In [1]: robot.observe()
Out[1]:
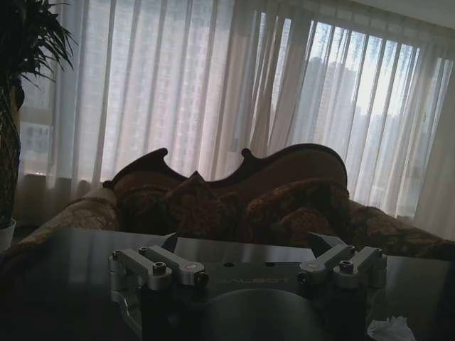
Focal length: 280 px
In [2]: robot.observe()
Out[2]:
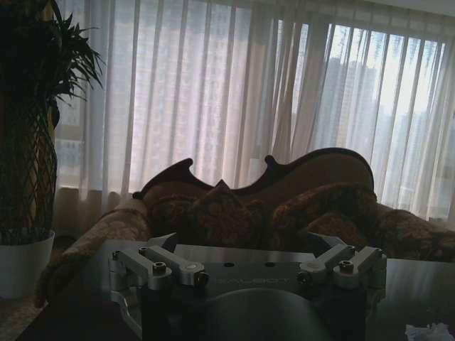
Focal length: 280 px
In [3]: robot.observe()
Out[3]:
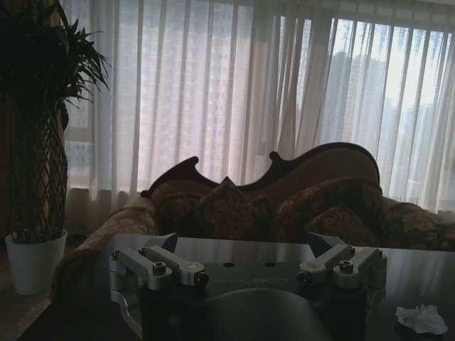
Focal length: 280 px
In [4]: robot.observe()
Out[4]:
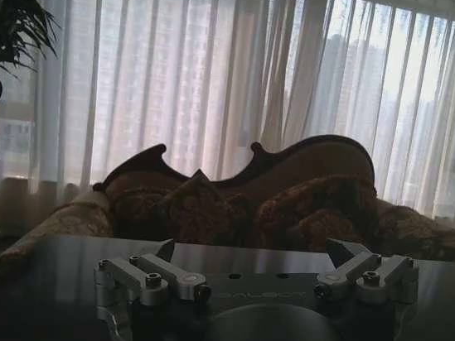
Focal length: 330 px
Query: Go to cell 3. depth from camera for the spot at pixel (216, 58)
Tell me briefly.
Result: Estimated at 244 centimetres.
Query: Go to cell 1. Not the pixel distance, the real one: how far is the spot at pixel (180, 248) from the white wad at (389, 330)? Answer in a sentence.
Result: I get 40 centimetres.
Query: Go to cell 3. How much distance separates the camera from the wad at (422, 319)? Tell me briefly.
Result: 44 centimetres from the camera.
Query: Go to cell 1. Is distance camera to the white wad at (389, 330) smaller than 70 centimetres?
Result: yes
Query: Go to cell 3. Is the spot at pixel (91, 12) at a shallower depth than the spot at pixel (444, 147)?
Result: yes
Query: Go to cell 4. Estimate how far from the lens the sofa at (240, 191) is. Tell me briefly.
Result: Maybe 193 centimetres.
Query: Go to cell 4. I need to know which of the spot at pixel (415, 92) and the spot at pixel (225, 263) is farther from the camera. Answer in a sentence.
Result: The spot at pixel (415, 92) sits farther back.
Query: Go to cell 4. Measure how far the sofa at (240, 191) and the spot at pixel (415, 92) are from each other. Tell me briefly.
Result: Around 191 centimetres, point to point.
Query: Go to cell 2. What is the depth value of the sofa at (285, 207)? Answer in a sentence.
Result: The camera is 177 centimetres from the sofa at (285, 207).
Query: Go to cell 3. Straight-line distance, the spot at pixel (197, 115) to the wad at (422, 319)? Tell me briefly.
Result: Roughly 226 centimetres.
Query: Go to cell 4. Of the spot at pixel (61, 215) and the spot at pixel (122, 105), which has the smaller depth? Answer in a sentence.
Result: The closer one is the spot at pixel (61, 215).
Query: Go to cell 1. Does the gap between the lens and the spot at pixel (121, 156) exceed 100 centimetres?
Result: yes
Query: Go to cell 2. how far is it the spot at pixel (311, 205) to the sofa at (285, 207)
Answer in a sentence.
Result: The distance is about 16 centimetres.
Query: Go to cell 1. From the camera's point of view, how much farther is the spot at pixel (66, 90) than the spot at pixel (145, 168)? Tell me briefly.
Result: Around 42 centimetres, I think.
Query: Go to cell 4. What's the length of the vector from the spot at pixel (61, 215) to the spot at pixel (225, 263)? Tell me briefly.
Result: approx 103 centimetres
